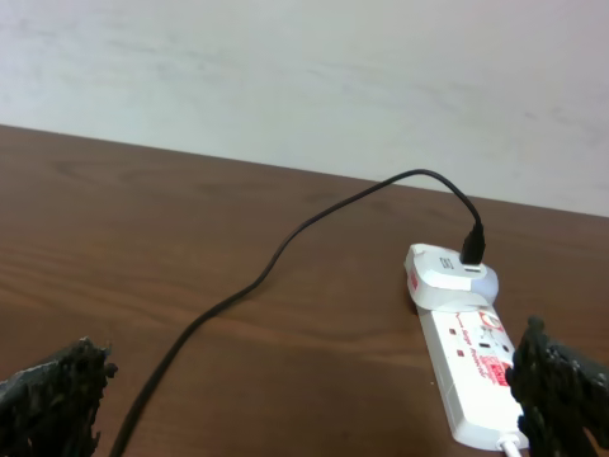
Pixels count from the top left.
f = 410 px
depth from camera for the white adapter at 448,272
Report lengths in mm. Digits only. 336
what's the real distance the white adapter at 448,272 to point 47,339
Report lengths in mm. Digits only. 310
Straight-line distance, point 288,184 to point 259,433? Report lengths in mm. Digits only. 364
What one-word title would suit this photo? Electricity
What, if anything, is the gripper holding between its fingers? The gripper isn't holding anything between its fingers.
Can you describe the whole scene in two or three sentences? A white power strip with red printing lies on a brown wooden surface, with a white adapter at its far end. A black cable is plugged into the adapter and curves across the surface to the lower left. A pale wall fills the background, and dark, rough-textured gripper fingers show at the lower left and right edges.
